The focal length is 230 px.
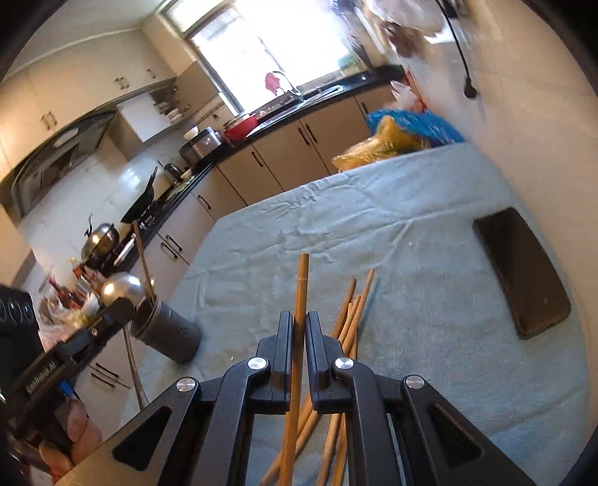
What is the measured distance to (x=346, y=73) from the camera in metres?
1.304

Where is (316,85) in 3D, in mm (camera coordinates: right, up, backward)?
(174, 1399, -1461)

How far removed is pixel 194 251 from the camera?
1288mm

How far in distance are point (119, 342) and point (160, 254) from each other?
0.515 m

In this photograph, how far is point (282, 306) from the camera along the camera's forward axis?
0.306m

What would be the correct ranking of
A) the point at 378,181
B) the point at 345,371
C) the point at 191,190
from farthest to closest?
the point at 191,190 → the point at 378,181 → the point at 345,371

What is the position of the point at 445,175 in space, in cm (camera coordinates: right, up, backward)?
(25.4, 14.0, -30.8)

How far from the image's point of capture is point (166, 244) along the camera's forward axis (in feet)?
3.653

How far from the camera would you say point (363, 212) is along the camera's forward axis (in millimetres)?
352

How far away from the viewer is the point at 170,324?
299 millimetres

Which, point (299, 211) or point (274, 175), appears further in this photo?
point (274, 175)

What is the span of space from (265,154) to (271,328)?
1.395m

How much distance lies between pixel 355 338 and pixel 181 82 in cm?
237.5

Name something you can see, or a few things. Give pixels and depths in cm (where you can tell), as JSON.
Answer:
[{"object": "single wooden chopstick", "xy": [302, 283]}, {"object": "loose chopsticks", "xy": [350, 314], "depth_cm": 24.1}, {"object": "dark grey holder", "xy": [170, 336], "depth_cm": 29.5}]

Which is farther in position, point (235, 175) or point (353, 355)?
point (235, 175)

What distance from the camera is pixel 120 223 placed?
130.2 cm

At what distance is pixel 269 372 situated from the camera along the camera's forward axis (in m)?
0.079

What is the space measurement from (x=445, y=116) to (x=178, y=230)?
56.34 inches
